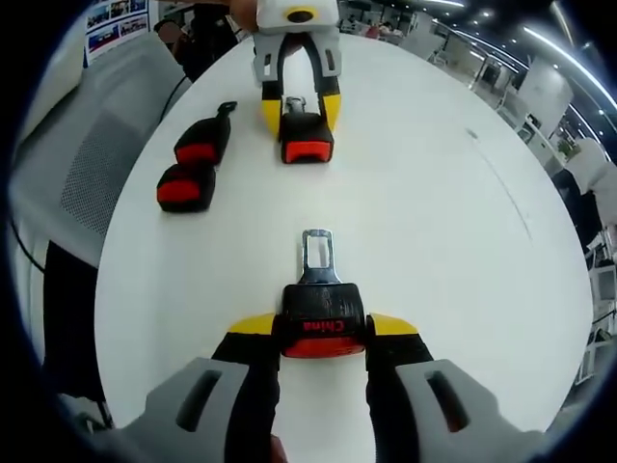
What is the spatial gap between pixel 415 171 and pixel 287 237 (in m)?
0.184

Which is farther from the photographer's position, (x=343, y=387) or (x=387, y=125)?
(x=387, y=125)

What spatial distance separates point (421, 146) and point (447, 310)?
0.241m

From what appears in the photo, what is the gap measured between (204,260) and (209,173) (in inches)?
2.94

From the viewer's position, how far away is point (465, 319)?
0.139 m

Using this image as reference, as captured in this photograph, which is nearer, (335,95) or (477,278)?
(477,278)

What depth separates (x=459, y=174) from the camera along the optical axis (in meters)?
0.250

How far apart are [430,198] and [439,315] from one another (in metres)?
0.133

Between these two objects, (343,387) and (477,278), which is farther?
(477,278)

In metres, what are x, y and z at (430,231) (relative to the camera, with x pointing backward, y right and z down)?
(-0.184, 0.117, -0.002)

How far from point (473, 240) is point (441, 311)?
107mm

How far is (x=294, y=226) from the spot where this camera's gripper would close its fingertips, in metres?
0.082

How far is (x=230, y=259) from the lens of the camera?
0.146 metres

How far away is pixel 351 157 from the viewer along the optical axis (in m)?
0.222

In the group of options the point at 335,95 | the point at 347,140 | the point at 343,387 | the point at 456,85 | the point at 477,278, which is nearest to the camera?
the point at 343,387

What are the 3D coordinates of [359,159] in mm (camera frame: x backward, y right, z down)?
(-223, 52, -84)

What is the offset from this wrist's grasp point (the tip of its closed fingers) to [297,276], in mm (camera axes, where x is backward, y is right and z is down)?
(-21, -16, -30)

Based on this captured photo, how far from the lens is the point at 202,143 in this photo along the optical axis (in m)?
0.162

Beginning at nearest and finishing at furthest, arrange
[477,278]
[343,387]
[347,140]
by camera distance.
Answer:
[343,387] < [477,278] < [347,140]

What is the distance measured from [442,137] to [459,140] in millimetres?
55

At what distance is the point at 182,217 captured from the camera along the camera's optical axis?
15.9cm

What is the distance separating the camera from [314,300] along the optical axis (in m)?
0.117

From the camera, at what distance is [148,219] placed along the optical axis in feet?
0.500

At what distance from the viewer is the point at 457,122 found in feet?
1.121

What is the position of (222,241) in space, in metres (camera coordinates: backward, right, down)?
(-0.153, -0.074, 0.007)

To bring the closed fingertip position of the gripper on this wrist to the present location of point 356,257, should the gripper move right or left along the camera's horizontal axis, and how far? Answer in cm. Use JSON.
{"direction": "right", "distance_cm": 2.9}

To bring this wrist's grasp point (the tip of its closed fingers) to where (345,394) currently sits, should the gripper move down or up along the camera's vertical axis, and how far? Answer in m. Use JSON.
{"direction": "down", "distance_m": 0.048}
